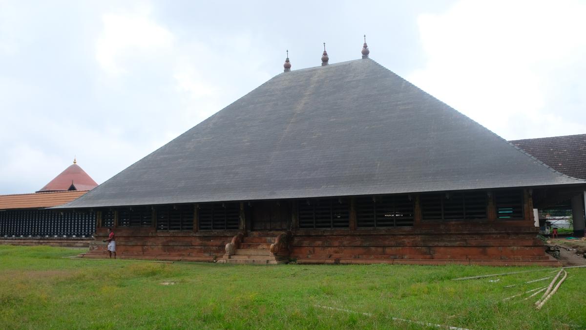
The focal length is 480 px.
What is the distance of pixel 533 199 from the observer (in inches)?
610

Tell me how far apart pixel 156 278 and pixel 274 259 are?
419 centimetres

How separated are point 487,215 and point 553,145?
42.4ft

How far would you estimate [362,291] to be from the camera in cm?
787

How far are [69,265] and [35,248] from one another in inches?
339

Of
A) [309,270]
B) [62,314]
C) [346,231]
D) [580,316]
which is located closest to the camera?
[580,316]

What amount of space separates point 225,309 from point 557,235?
27.5 meters

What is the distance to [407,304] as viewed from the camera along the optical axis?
6.49 metres

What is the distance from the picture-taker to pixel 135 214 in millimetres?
17312

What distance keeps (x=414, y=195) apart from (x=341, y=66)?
32.4 ft

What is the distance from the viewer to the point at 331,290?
7.83 m

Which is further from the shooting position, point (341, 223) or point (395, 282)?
point (341, 223)

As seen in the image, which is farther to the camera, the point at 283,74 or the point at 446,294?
the point at 283,74

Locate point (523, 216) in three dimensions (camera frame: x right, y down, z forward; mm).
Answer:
(5977, 1344, 12375)

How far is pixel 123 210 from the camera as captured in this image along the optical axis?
17531mm

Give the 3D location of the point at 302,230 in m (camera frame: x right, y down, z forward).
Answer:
(0.29, 2.02, 14.73)

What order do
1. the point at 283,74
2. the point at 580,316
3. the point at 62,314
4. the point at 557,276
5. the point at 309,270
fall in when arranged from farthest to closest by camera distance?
the point at 283,74 > the point at 309,270 > the point at 557,276 > the point at 62,314 > the point at 580,316

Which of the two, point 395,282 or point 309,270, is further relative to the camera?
point 309,270

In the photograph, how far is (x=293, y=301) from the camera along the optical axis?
270 inches

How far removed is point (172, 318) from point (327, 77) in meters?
15.9

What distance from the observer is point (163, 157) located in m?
18.7

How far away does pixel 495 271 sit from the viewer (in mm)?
10125

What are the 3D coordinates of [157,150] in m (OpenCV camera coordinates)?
(-5.54, -0.58, 19.55)
